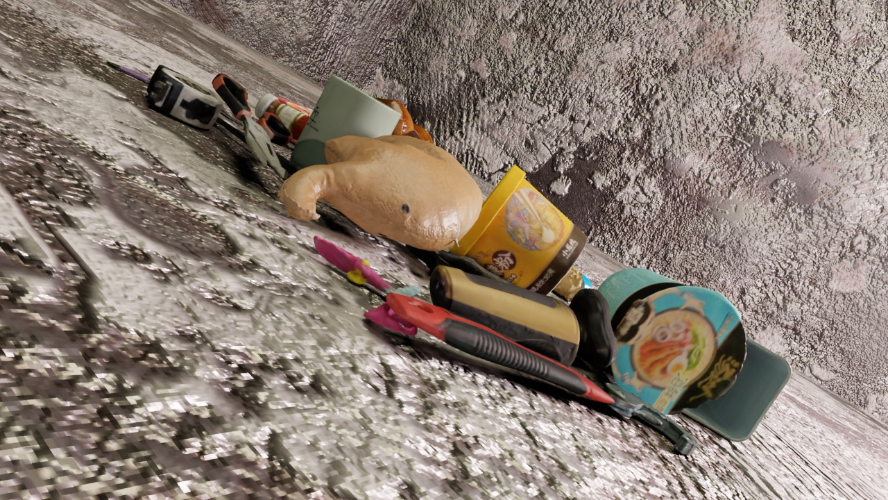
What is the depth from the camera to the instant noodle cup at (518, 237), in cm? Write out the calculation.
Opposite edges: (482, 204), (572, 266)
True span across the line of sight ~ 12.2 cm
Span in the image = sqrt((572 - 482)**2 + (266 - 204)**2) = 109 px
Focal length ~ 640 px
Distance from the camera = focal length * true span / span in the image = 640 * 12.2 / 109 = 71.6 cm
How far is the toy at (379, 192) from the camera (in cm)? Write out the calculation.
Opposite edges: (290, 176), (476, 221)
True span across the line of sight ~ 16.4 cm
Span in the image = sqrt((476 - 290)**2 + (221 - 176)**2) = 191 px
Distance from the camera = focal length * true span / span in the image = 640 * 16.4 / 191 = 55.0 cm
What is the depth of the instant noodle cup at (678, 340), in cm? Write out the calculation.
Opposite edges: (617, 348), (746, 348)
True span across the line of sight ~ 11.4 cm
Span in the image = 746 - 617 = 129 px
Distance from the camera = focal length * true span / span in the image = 640 * 11.4 / 129 = 56.6 cm
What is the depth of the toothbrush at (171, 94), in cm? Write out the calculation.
Opposite edges: (109, 66), (238, 84)
True span across the line of sight ~ 14.6 cm
Span in the image = sqrt((238 - 109)**2 + (84 - 66)**2) = 130 px
Distance from the camera = focal length * true span / span in the image = 640 * 14.6 / 130 = 71.9 cm
